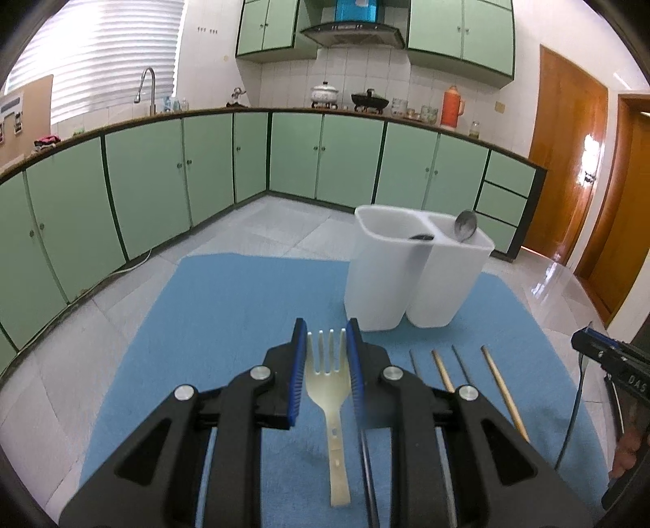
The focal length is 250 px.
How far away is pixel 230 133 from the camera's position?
1.437 m

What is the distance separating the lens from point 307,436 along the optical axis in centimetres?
16.9

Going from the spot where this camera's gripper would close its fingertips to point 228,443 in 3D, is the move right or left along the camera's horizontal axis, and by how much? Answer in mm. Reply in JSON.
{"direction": "left", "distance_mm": 24}

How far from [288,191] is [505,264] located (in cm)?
185.5

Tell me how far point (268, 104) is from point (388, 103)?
1319mm

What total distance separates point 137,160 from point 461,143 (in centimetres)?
188.2

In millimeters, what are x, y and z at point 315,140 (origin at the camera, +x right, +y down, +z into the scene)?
(-82, -956, 1718)

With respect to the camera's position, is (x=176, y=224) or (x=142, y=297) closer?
(x=142, y=297)

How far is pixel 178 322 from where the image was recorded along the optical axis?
249mm

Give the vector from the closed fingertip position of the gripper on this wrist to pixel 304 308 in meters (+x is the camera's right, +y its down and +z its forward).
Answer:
(-0.027, 0.015, 0.165)

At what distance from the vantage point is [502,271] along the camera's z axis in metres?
1.433

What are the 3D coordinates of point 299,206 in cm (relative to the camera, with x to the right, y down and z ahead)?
(-21.8, -47.7, 194.3)

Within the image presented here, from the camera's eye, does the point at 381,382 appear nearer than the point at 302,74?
Yes

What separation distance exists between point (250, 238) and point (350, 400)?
4.505 ft

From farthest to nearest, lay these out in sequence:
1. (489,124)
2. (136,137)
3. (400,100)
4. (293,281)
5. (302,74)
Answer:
(302,74)
(489,124)
(400,100)
(136,137)
(293,281)

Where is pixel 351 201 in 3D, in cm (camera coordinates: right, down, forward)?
(19.1, -50.2, 186.3)

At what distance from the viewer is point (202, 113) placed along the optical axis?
114.4 cm

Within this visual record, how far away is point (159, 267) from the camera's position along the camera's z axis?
1.121 meters

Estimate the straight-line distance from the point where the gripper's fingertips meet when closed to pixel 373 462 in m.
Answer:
0.128

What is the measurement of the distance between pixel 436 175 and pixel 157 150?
1.710 meters

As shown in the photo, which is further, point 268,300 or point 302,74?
point 302,74

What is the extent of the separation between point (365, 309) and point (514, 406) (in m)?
0.210

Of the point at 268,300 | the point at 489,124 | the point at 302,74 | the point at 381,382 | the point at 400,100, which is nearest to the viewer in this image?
the point at 381,382

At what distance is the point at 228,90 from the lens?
69.73 inches

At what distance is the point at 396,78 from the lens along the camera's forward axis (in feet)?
5.422

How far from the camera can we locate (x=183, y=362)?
0.684 ft

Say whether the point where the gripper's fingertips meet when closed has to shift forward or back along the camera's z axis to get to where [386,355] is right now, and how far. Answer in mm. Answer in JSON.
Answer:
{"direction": "back", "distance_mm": 39}
